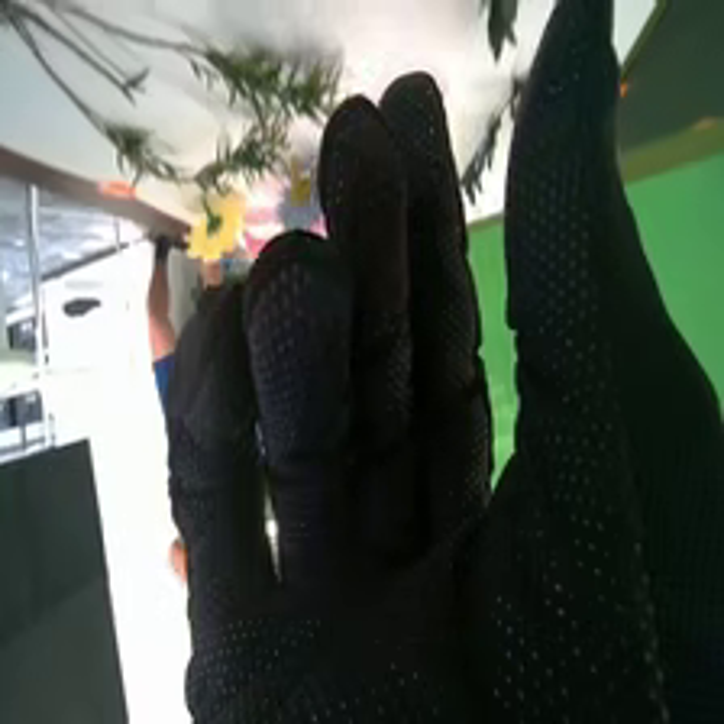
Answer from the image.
1. At what distance from the camera does point (218,237) appear?
10.3 inches
2. What distance is the yellow flower near (214,227) from the camera at?
10.2 inches
3. the camera and point (473,92) more than 4 inches apart?
yes
4. Find the depth of point (334,50).
6.3 inches
